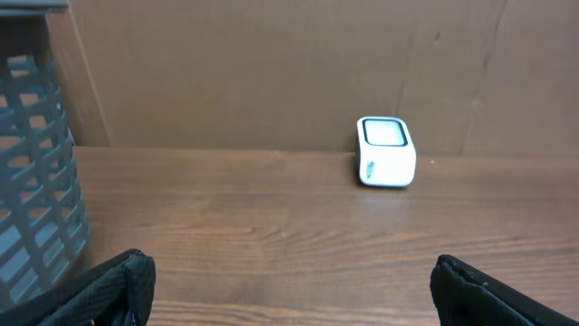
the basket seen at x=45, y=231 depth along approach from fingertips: 13.9cm.
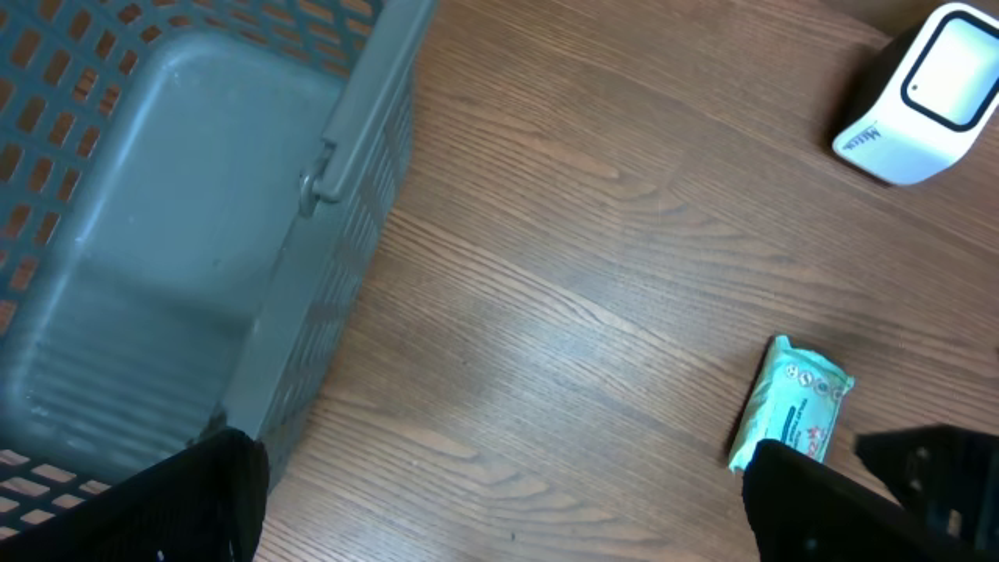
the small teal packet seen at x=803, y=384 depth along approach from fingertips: 28.5cm.
